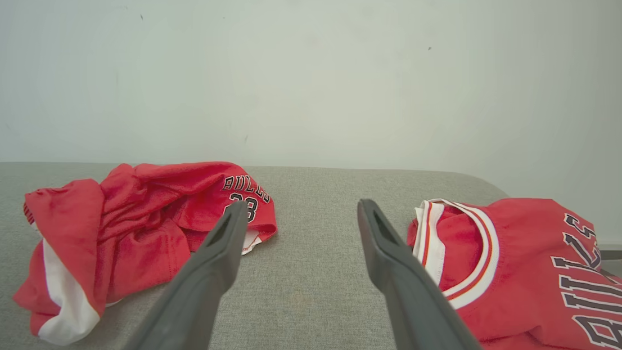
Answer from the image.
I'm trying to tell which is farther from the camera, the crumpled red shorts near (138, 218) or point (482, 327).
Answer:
The crumpled red shorts near (138, 218).
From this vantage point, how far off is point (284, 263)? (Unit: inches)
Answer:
10.3 in.
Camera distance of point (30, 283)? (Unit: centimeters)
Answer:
17.8 cm.
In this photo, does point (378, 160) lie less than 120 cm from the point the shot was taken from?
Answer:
Yes.
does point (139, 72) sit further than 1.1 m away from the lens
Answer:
No.
